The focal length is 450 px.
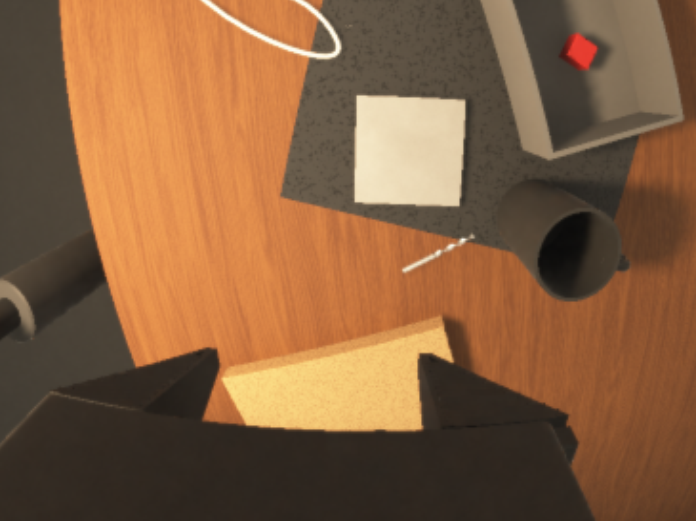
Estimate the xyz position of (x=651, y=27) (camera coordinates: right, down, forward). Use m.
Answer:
(0.250, -0.183, 0.273)

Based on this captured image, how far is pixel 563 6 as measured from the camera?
319 mm

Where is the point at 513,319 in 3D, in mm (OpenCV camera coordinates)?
(166, 62, 431)

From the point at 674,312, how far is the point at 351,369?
0.368 m

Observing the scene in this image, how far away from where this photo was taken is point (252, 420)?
1.542 ft

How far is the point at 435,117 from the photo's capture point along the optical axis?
0.361 metres

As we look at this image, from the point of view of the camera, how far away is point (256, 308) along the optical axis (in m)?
0.446

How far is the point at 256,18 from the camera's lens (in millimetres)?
348

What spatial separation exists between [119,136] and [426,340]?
0.360m

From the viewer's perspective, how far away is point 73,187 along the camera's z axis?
1.149m

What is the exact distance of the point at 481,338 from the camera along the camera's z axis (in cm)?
44.0

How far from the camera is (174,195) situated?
41.1 cm
